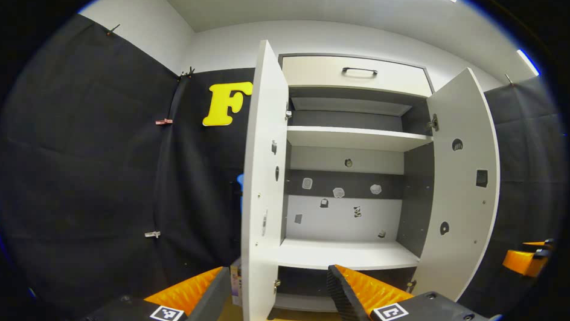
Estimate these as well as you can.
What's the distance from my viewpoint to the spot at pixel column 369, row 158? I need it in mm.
715 millimetres.
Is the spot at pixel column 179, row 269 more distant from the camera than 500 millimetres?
Yes.
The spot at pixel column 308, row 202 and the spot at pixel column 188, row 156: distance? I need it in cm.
62.5 centimetres.
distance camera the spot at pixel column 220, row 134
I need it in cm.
88.4 centimetres.
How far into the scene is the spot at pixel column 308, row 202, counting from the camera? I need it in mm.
712 millimetres.
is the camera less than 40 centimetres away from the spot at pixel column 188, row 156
No.
